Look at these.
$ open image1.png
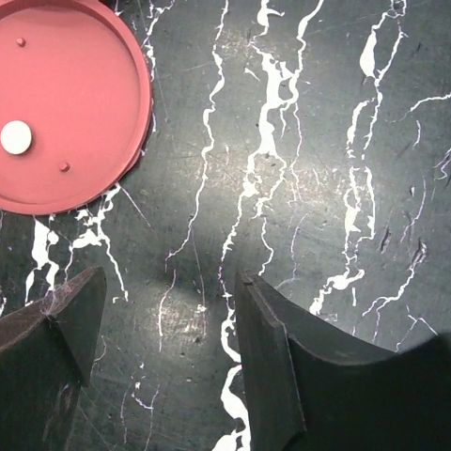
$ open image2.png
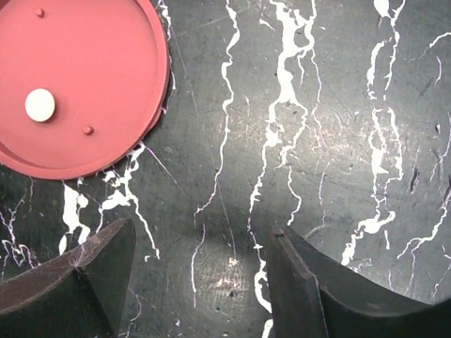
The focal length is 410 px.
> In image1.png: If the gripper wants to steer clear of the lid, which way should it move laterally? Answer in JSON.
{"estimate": "right"}
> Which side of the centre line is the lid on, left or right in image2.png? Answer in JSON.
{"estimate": "left"}
